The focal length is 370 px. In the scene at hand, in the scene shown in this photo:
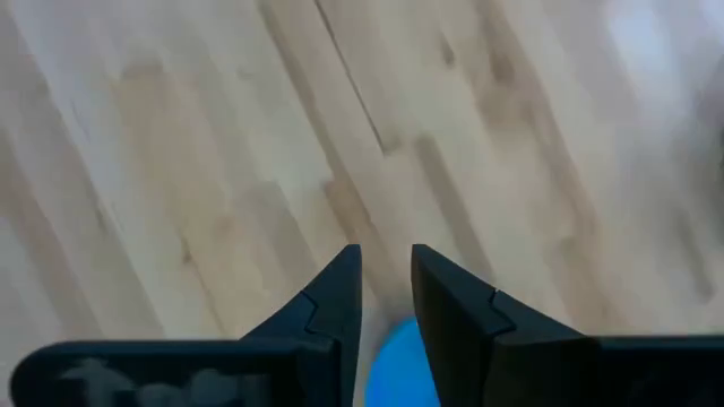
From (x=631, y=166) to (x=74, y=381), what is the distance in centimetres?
37.9

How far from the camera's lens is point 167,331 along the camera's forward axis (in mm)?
295

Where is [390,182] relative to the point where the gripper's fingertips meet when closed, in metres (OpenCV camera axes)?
(0.014, -0.034, 0.192)

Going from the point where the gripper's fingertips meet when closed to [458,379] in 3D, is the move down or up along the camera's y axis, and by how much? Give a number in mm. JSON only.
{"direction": "down", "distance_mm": 18}

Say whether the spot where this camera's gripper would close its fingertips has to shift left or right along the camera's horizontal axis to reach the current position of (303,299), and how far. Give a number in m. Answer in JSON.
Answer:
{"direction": "left", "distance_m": 0.022}

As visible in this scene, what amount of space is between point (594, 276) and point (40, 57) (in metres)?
0.487

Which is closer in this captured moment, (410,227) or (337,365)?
(337,365)

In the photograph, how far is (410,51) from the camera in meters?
0.301

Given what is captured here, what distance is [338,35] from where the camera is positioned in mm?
299

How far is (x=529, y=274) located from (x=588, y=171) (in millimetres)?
100

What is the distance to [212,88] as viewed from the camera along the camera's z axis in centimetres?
29.5

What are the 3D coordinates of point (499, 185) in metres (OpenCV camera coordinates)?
(0.115, -0.013, 0.305)

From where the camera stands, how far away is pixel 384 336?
0.987 ft

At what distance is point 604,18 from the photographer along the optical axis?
1.007 ft

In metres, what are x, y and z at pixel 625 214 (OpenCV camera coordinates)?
(0.224, 0.011, 0.309)

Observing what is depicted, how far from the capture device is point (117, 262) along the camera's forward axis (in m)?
0.293

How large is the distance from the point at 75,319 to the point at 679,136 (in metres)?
0.525

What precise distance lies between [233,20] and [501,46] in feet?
0.726

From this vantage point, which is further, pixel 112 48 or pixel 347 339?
pixel 112 48

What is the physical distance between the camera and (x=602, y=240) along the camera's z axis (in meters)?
0.308

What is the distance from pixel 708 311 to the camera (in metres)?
0.311

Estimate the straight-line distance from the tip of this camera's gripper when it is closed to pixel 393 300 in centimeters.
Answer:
20.3

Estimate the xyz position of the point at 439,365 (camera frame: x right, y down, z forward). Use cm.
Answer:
(1.8, 3.7, 8.3)

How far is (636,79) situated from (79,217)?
47.5cm
